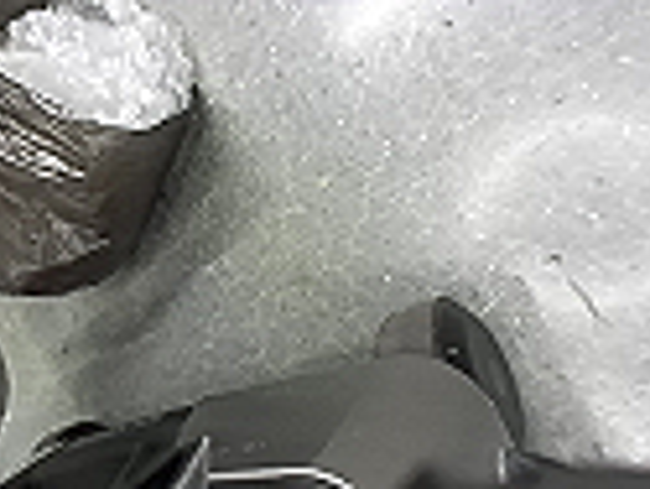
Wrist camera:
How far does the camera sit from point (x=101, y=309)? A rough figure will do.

698 mm

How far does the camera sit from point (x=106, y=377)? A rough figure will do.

713 mm

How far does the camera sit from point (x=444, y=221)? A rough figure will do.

438 mm

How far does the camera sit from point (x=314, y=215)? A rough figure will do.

500 mm

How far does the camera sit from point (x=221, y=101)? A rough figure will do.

542 mm

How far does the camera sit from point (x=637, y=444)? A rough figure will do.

387 mm

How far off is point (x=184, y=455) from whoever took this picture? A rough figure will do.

117 mm

